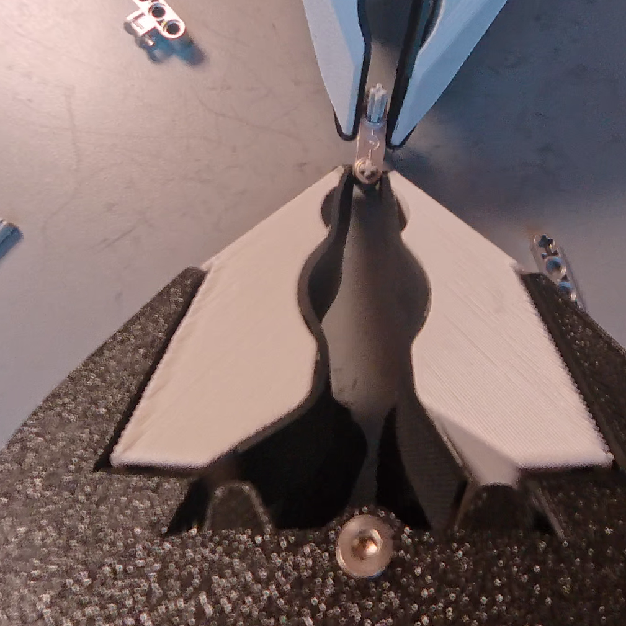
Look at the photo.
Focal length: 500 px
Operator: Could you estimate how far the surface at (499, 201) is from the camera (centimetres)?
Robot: 15.1 cm
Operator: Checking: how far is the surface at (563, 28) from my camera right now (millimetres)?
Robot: 154 mm
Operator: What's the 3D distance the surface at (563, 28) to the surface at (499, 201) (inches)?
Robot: 2.8 in
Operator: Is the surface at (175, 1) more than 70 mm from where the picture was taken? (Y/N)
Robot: Y
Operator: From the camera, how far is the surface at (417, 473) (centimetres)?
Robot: 8.1 cm
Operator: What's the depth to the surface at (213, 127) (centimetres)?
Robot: 15.8 cm
